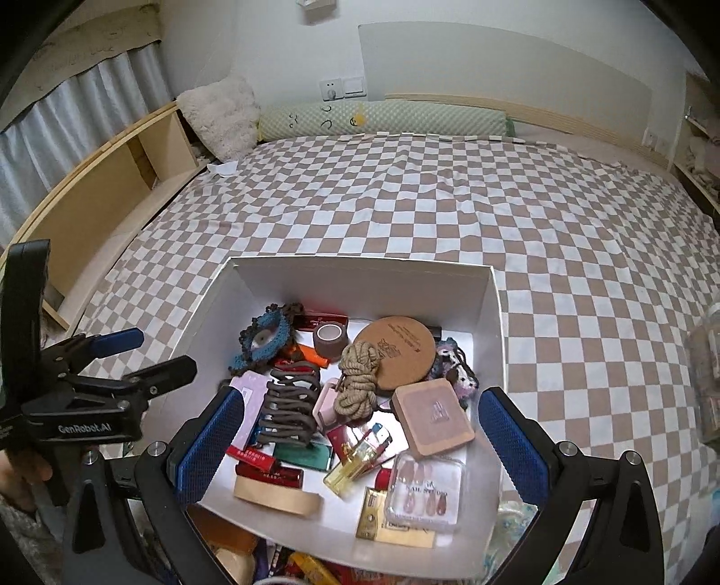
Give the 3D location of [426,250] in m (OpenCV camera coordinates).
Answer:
(0.101, -0.093, 0.426)

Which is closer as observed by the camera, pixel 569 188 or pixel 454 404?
pixel 454 404

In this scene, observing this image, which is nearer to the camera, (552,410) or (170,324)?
(552,410)

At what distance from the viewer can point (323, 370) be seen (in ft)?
1.09

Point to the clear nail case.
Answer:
(425,488)

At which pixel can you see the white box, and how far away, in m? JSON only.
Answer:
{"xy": [360, 266], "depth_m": 0.287}

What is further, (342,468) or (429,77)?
(429,77)

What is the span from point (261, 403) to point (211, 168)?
2.745ft

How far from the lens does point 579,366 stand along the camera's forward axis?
27.4cm

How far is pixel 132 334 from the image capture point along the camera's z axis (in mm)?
188

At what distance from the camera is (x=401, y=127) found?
29.39 inches

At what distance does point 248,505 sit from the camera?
0.20 metres

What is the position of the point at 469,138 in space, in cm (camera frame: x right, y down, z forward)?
(32.0, -51.2, 67.5)

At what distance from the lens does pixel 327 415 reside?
0.855ft

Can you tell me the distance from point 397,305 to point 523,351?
6.78 inches

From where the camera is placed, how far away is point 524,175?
0.55 m

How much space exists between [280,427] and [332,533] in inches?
4.82

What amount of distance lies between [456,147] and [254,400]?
780 mm

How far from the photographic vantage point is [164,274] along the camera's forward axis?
0.49 metres
